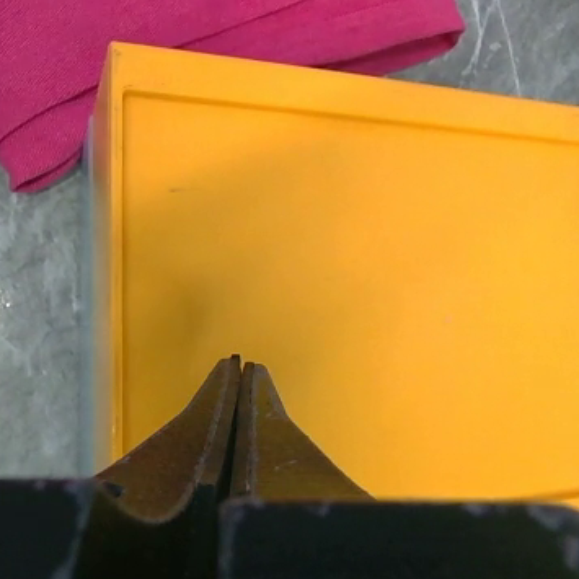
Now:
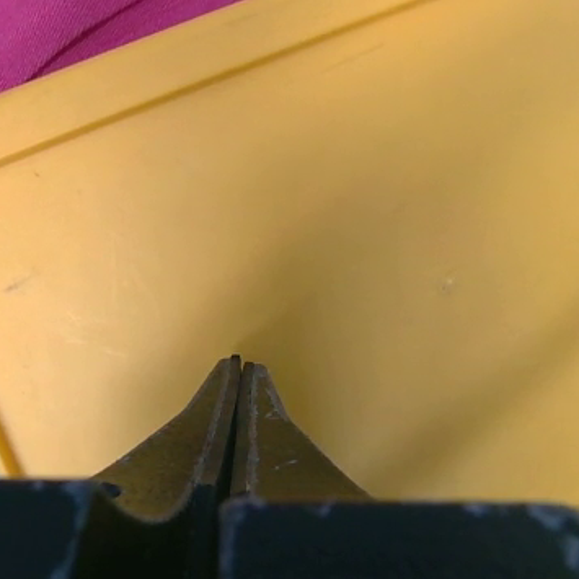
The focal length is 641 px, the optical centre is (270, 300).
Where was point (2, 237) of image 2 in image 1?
[207, 188]
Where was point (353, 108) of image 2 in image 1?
[449, 150]
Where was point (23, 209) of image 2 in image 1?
[226, 170]
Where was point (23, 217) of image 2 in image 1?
[225, 176]
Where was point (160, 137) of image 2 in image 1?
[328, 141]
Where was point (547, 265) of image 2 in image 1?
[547, 278]
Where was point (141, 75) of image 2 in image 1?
[324, 95]
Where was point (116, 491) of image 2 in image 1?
on the gripper
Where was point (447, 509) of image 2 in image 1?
on the gripper
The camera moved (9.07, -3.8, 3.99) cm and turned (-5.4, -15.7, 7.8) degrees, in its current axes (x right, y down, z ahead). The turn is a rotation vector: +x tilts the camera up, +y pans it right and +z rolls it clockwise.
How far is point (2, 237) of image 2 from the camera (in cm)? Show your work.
Match in image 1: (207, 188)
Lens distortion: small
Corrected for the turn = (207, 188) rotated by (5.4, 15.7, -7.8) degrees = (365, 121)
Shift in x = 365 - 2 = 363 px
Pixels from centre = 365 - 270 = 95 px
Depth = (focal length · move right - pixels from centre · move ahead) / shift = (641 · 9.07 - 95 · 3.99) / 363 = (5813.87 - 379.05) / 363 = 5434.82 / 363 = 15.0 cm
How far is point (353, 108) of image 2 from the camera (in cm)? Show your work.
Match in image 1: (449, 150)
Lens distortion: small
Corrected for the turn = (449, 150) rotated by (5.4, 15.7, -7.8) degrees = (637, 21)
Shift in x = 637 - 353 = 284 px
Pixels from centre = 637 - 270 = 367 px
Depth = (focal length · move right - pixels from centre · move ahead) / shift = (641 · 9.07 - 367 · 3.99) / 284 = (5813.87 - 1464.33) / 284 = 4349.54 / 284 = 15.3 cm
